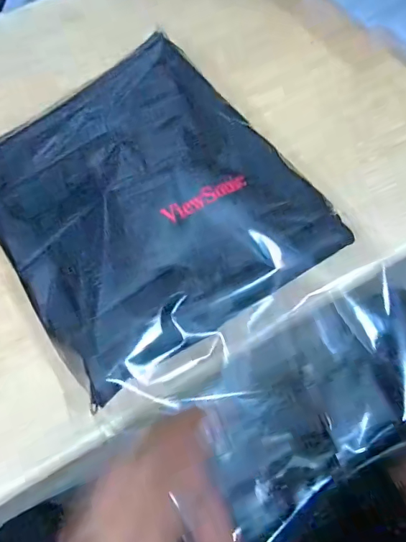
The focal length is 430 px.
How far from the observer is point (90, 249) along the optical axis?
1.193ft

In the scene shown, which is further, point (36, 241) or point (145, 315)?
point (36, 241)

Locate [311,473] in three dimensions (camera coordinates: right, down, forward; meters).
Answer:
(0.085, 0.159, 0.352)

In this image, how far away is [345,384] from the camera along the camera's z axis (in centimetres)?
36.3

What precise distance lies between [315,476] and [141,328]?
18.0cm

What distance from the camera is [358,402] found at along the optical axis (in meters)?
0.359

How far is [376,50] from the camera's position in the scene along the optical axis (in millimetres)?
518

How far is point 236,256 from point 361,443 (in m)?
0.178

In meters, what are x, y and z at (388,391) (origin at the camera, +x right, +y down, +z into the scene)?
(0.149, 0.096, 0.357)

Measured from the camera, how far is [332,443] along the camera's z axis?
0.357 m

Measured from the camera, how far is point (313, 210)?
383 millimetres

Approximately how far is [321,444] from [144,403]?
0.149 m

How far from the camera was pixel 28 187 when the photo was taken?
0.405 metres

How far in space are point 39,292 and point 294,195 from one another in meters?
0.234

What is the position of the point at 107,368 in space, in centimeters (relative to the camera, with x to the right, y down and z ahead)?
(-7.0, 7.1, 32.1)

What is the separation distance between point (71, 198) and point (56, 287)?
0.287 feet

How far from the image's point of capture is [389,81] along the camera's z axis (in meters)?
0.503

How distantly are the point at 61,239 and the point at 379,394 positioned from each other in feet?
0.961

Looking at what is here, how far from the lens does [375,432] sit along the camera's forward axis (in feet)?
1.155

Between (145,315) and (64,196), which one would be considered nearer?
(145,315)

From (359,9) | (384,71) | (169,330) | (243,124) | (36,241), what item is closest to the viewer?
(169,330)

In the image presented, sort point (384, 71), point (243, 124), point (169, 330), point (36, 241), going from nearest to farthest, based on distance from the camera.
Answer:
point (169, 330), point (36, 241), point (243, 124), point (384, 71)

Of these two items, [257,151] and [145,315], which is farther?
[257,151]
